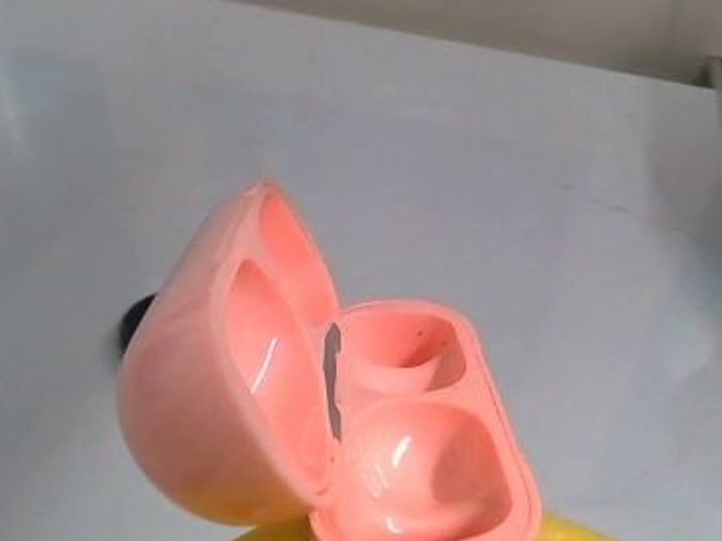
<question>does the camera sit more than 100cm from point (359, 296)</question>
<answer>No.</answer>
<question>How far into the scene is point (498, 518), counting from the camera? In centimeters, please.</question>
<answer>7cm.</answer>
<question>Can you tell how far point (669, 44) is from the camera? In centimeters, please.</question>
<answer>66cm.</answer>
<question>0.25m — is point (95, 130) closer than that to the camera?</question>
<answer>No.</answer>
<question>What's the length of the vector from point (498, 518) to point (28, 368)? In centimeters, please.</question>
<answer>35cm.</answer>
